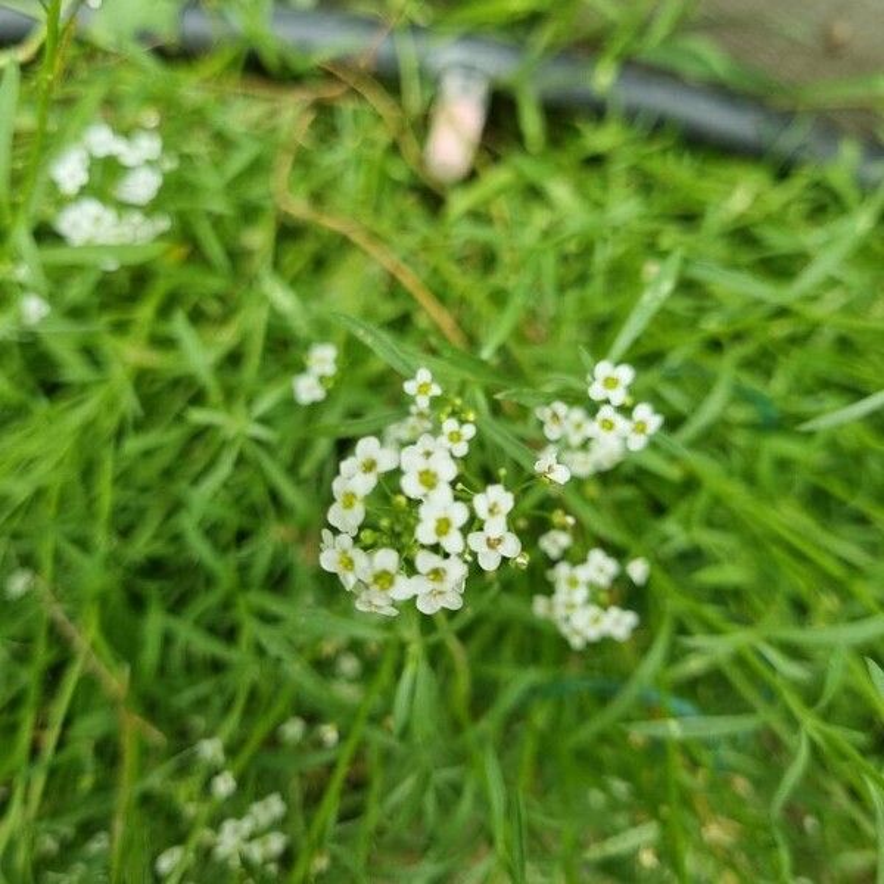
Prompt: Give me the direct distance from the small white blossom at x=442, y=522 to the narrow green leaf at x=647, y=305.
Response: That's roughly 0.042 m.

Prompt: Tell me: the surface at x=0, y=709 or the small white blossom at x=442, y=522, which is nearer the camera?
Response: The small white blossom at x=442, y=522 is closer to the camera.

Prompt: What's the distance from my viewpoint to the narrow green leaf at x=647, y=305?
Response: The depth is 0.184 m.

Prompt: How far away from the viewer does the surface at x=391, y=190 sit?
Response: Roughly 0.235 m.

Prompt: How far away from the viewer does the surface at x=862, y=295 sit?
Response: 0.218 m from the camera.

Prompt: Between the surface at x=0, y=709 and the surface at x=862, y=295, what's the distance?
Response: Looks like 0.125 m.

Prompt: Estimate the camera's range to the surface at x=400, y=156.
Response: It's about 0.238 m away.

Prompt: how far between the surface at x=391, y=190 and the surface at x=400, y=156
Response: Best guess: 0.006 m.

